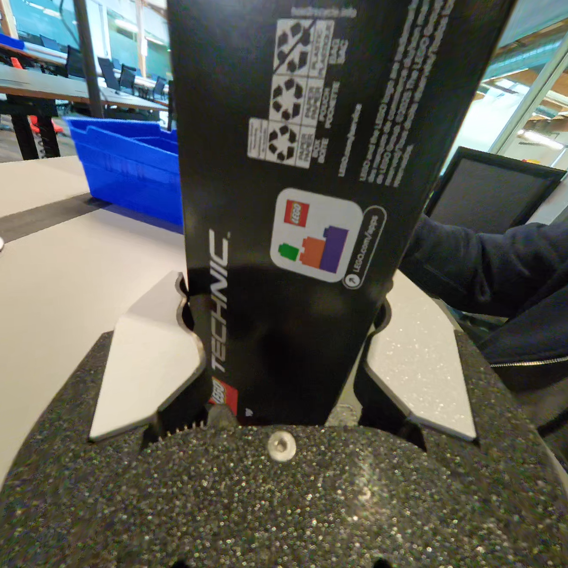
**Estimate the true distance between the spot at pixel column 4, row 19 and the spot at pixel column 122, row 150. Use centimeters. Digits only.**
803.6

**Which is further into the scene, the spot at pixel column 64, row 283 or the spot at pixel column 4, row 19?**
spot at pixel column 4, row 19

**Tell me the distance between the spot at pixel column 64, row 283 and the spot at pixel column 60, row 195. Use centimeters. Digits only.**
21.8

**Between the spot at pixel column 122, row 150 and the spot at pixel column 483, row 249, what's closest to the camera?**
spot at pixel column 122, row 150

